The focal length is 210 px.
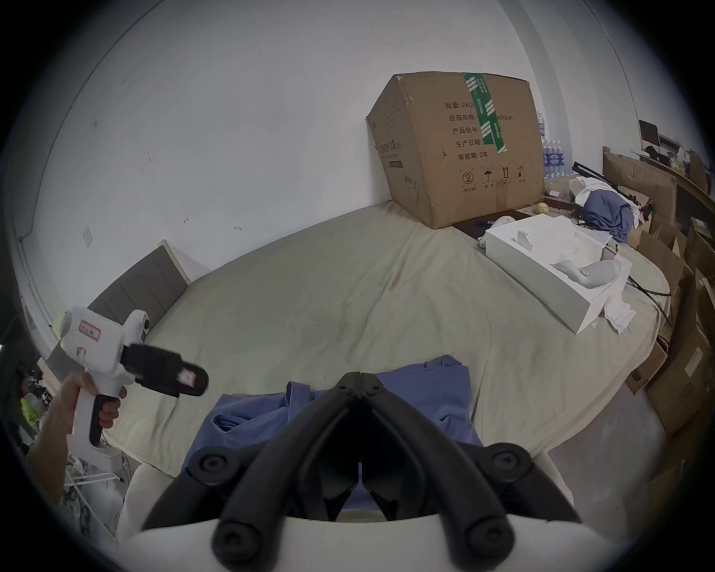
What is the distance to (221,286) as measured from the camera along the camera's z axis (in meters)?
0.85

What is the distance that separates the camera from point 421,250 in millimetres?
537

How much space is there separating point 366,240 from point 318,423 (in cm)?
67.5

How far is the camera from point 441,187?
0.56 m

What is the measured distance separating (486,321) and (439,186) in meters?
0.45

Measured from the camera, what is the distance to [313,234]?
0.98 meters

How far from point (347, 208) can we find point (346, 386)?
117.9cm

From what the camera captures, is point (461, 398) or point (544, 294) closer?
point (461, 398)

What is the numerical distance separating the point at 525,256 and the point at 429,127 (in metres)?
0.44

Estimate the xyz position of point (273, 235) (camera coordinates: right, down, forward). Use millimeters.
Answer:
(-507, -308, 1192)

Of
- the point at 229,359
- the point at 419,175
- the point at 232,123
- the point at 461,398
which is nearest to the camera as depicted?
the point at 461,398

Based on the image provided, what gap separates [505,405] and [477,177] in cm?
63.6

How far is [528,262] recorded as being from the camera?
29.0 cm

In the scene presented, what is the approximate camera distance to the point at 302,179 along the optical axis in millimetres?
1051

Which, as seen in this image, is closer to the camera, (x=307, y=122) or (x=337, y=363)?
(x=337, y=363)

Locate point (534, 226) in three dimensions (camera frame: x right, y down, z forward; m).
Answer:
(0.427, -0.143, 0.379)

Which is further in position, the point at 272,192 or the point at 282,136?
the point at 272,192

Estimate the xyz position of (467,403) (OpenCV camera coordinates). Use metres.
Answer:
(0.113, 0.120, 0.176)

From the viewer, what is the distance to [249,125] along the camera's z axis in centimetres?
84.1

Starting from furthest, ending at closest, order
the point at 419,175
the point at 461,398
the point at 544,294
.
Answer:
the point at 419,175
the point at 544,294
the point at 461,398

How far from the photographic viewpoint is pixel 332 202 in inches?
44.69

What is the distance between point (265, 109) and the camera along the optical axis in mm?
807

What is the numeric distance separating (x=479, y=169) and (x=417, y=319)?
1.770ft
